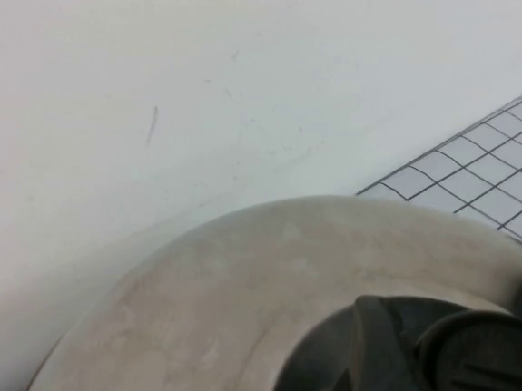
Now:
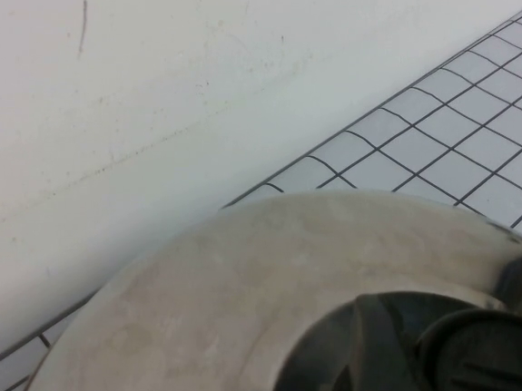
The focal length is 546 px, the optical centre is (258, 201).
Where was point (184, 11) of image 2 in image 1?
[226, 111]
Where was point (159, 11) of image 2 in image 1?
[207, 112]
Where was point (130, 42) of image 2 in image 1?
[184, 134]
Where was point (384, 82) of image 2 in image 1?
[384, 162]
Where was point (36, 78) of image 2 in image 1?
[114, 160]
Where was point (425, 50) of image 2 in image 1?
[420, 137]
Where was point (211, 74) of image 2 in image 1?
[242, 156]
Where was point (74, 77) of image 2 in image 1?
[141, 159]
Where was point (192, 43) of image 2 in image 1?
[230, 134]
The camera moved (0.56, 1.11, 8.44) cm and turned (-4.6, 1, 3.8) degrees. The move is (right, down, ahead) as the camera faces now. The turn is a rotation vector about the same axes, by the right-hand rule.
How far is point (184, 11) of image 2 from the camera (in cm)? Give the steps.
In image 1: (226, 111)
Lens distortion: small
Corrected for the turn = (226, 111) rotated by (4.6, -1, -3.8) degrees = (208, 68)
Disparity in y = 68 - 11 = 57 px
Pixels from centre = 68 - 201 = -133 px
Depth = (focal length * move down - pixels from centre * move ahead) / disparity = (546 * 1.11 - (-133) * 8.44) / 57 = (606.06 - (-1122.52)) / 57 = 1728.58 / 57 = 30.3 cm
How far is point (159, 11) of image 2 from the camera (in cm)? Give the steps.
In image 1: (207, 112)
Lens distortion: small
Corrected for the turn = (207, 112) rotated by (4.6, -1, -3.8) degrees = (189, 70)
Disparity in y = 70 - 11 = 59 px
Pixels from centre = 70 - 201 = -131 px
Depth = (focal length * move down - pixels from centre * move ahead) / disparity = (546 * 1.11 - (-131) * 8.44) / 59 = (606.06 - (-1105.64)) / 59 = 1711.7 / 59 = 29.0 cm
